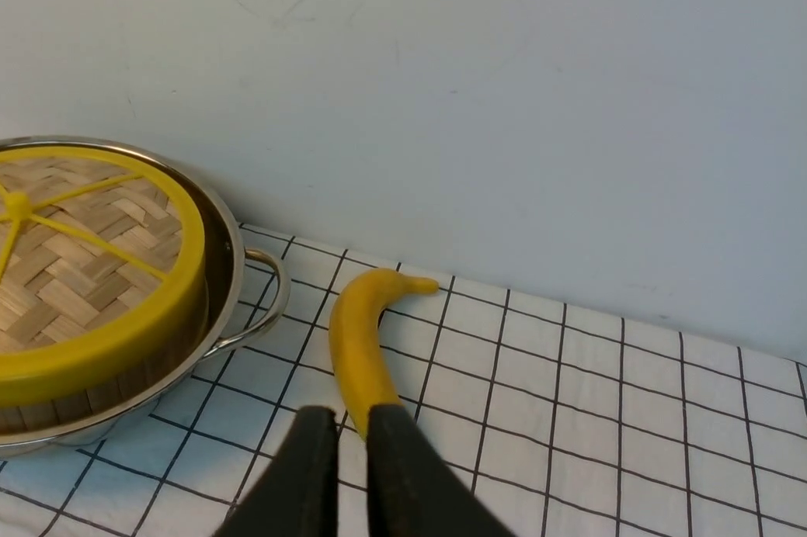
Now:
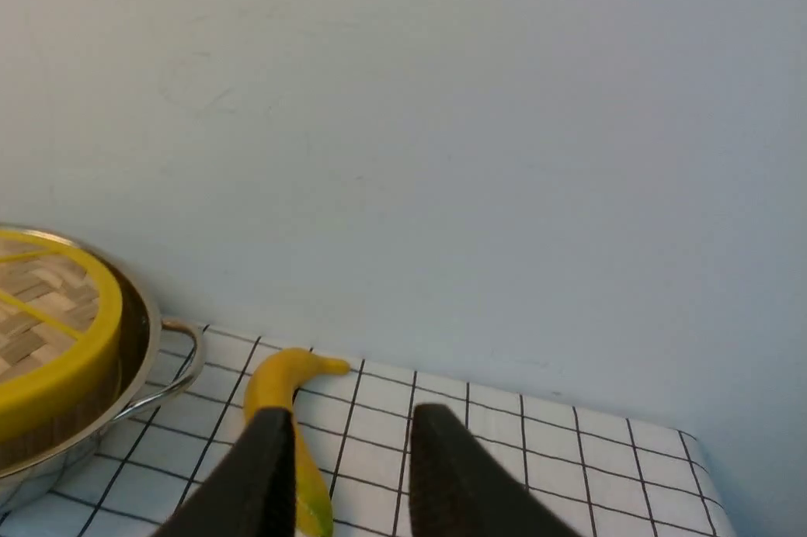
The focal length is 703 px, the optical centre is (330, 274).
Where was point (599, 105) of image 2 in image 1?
[752, 10]
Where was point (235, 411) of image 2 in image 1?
[321, 333]
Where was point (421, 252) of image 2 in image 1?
[522, 171]
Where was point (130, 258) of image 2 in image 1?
[214, 169]
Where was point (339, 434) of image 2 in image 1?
[425, 360]
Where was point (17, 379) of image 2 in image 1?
[106, 326]
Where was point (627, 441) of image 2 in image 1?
[735, 374]
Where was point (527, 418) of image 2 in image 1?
[628, 346]
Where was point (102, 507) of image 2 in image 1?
[194, 430]
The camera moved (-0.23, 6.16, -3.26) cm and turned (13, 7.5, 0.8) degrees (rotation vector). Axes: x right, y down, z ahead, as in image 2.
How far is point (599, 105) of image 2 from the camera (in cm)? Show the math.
Same point in image 1: (752, 10)
Lens distortion: small
Without the rotation = (752, 10) rotated by (-13, -7.5, -0.8) degrees = (614, 187)
Disparity in y = 187 - 105 = 82 px
Pixels from centre = 187 - 274 = -87 px
Depth = (focal length · move down - pixels from centre · move ahead) / disparity = (703 · 6.16 - (-87) · (-3.26)) / 82 = (4330.48 - 283.62) / 82 = 4046.86 / 82 = 49.4 cm
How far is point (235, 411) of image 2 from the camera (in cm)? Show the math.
Same point in image 1: (321, 333)
Lens distortion: small
Without the rotation = (321, 333) rotated by (-13, -7.5, -0.8) degrees = (227, 502)
Disparity in y = 502 - 411 = 91 px
Pixels from centre = 502 - 274 = 228 px
Depth = (focal length · move down - pixels from centre · move ahead) / disparity = (703 · 6.16 - 228 · (-3.26)) / 91 = (4330.48 - (-743.28)) / 91 = 5073.76 / 91 = 55.8 cm
